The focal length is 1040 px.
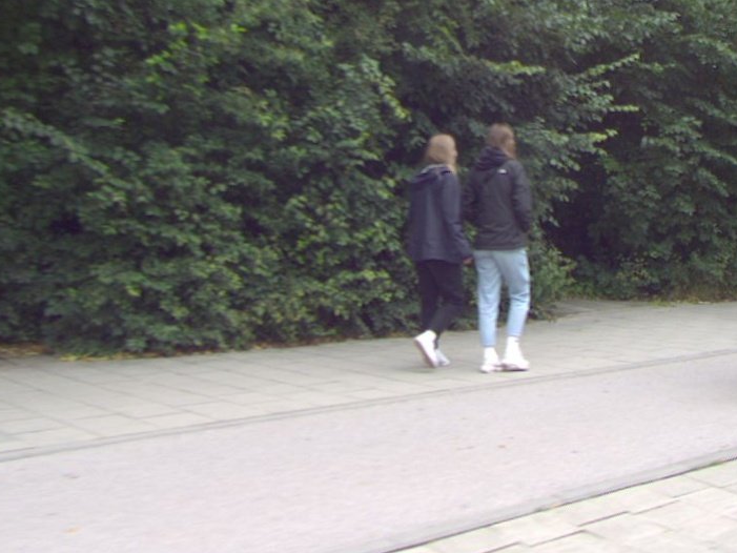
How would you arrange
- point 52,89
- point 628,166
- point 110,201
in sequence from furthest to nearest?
point 628,166
point 52,89
point 110,201

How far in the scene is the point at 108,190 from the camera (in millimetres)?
7851

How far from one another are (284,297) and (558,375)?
250cm

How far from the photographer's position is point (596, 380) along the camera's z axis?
7425mm

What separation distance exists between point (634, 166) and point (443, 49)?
5.25 meters

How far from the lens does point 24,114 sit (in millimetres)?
8315

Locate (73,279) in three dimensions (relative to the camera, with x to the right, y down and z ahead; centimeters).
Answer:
(-237, 2, 832)

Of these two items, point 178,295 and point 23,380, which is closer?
point 23,380

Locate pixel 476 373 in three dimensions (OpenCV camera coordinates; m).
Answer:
(0.76, 0.66, 7.47)

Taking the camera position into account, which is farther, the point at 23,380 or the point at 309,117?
the point at 309,117

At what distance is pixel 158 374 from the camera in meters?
7.30

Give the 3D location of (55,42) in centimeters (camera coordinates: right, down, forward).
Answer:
(-265, -190, 865)

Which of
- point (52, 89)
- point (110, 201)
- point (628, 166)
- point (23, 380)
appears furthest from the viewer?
point (628, 166)

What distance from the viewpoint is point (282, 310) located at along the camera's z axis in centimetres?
895

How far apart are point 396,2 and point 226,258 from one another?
292 cm

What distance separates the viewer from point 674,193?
533 inches

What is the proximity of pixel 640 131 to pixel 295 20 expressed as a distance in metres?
6.54

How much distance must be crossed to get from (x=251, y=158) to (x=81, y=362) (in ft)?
7.45

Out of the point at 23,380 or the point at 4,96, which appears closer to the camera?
the point at 23,380

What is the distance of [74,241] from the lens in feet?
27.2

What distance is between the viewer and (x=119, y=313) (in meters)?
8.30

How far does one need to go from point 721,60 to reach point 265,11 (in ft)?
24.2

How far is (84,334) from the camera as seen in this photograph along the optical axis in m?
8.45
